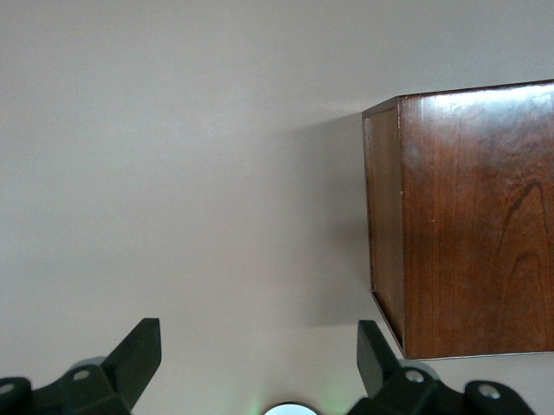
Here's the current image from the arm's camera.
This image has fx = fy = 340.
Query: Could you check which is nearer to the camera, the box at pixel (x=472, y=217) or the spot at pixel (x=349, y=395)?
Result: Between the box at pixel (x=472, y=217) and the spot at pixel (x=349, y=395), the one that comes first in depth is the box at pixel (x=472, y=217).
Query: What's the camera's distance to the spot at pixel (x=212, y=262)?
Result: The camera is separated from the spot at pixel (x=212, y=262) by 25.8 inches.
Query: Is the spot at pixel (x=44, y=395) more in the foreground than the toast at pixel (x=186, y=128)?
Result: I don't see any toast in this image.
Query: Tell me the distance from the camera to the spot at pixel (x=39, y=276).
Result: Measured from the camera, the spot at pixel (x=39, y=276) is 26.7 inches away.
